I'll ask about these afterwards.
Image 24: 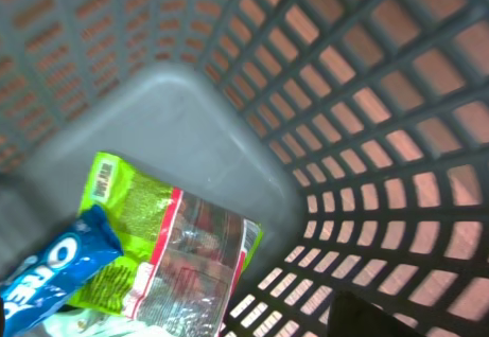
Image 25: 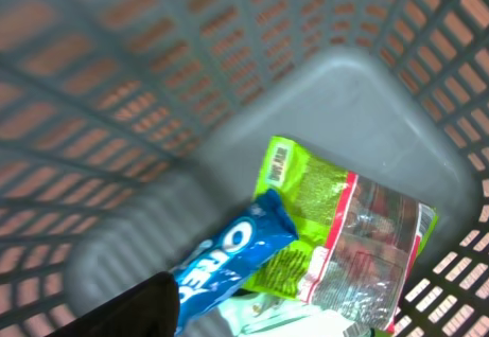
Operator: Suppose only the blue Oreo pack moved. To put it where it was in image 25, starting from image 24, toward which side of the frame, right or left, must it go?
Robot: right
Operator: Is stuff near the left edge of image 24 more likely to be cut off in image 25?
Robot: no
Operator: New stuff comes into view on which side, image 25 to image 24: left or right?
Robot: right
